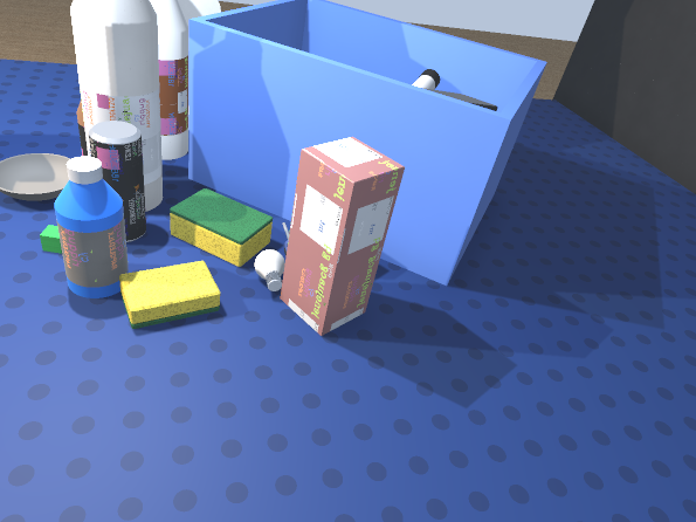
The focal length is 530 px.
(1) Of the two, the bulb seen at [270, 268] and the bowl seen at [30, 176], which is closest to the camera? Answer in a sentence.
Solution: Of the bulb seen at [270, 268] and the bowl seen at [30, 176], the shallower in depth is the bulb.
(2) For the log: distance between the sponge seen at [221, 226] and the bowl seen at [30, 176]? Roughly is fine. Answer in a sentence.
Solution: A string stretched from the sponge seen at [221, 226] to the bowl seen at [30, 176] would measure 0.29 m.
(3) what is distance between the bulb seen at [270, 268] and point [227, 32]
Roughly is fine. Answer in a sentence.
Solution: The vector from the bulb seen at [270, 268] to point [227, 32] has a length of 0.29 m.
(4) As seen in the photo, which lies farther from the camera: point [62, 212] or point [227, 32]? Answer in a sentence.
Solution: Out of point [62, 212] and point [227, 32], the one further from the camera is point [227, 32].
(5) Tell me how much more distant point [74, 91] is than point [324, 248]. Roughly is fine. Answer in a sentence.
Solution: Taking point [324, 248] as the reference, point [74, 91] is farther away by 0.43 m.
